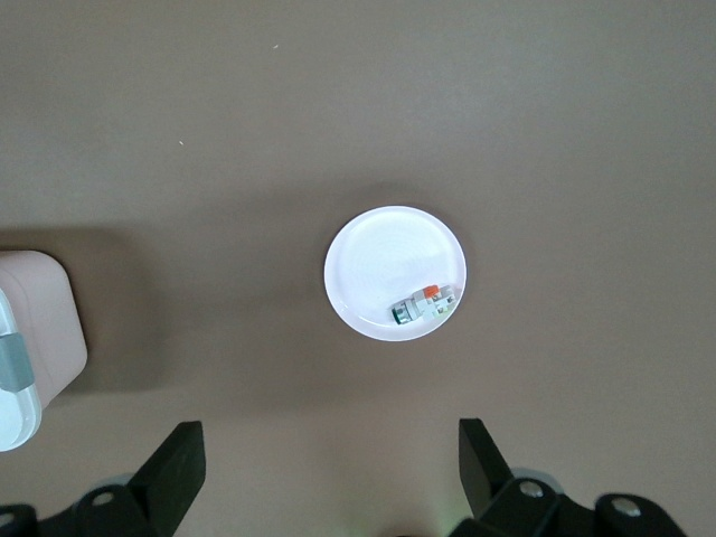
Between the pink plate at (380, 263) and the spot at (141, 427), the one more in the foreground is the pink plate at (380, 263).
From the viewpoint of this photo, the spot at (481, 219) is 21.9 inches away.
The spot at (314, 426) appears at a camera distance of 25.8 inches.
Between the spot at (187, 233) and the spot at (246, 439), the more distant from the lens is the spot at (246, 439).
